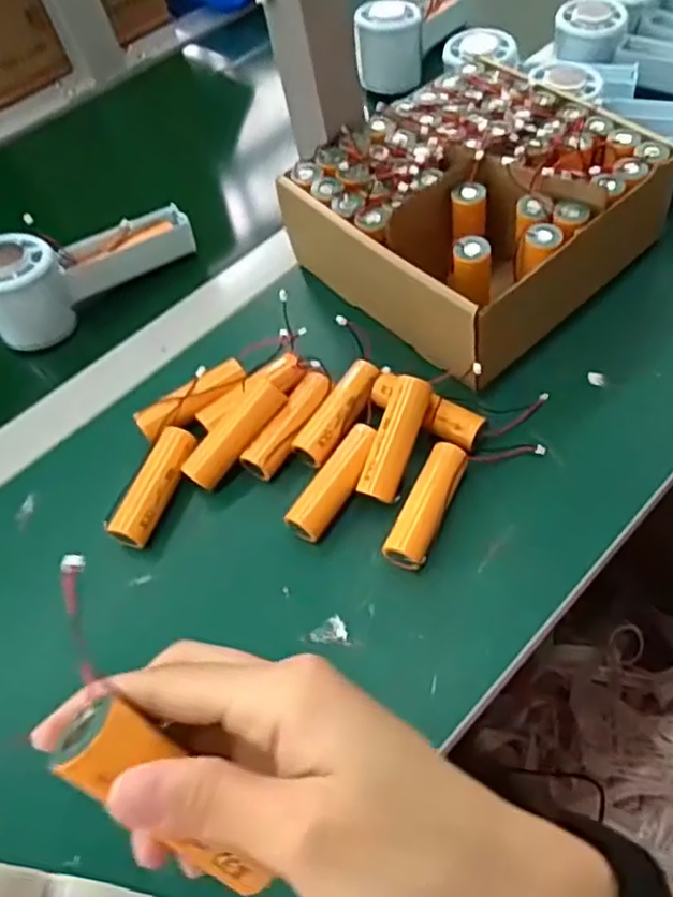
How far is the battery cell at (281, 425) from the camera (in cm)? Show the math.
Endpoints: (327, 376), (252, 471)
Physical span ≈ 7.2 cm
Span in pixels = √((327 − 252)² + (471 − 376)²) = 121 px
Focal length ≈ 710 px
Depth = focal length × physical span ÷ span in pixels = 710 × 7.2 ÷ 121 = 42.2 cm
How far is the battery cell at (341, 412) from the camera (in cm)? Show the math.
Endpoints: (374, 365), (305, 455)
Physical span ≈ 6.9 cm
Span in pixels = √((374 − 305)² + (455 − 365)²) = 113 px
Depth = focal length × physical span ÷ span in pixels = 710 × 6.9 ÷ 113 = 43.4 cm
